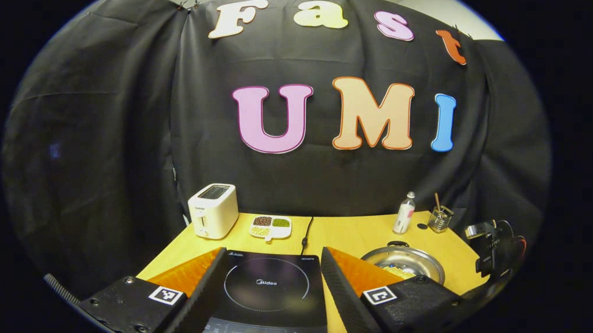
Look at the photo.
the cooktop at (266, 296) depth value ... 13 inches
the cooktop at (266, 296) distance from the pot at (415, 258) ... 17 inches
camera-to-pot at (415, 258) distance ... 16 inches
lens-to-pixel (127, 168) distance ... 19 inches
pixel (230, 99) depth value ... 27 inches
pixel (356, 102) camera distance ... 25 inches
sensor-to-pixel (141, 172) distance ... 22 inches
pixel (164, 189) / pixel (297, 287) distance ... 30 inches
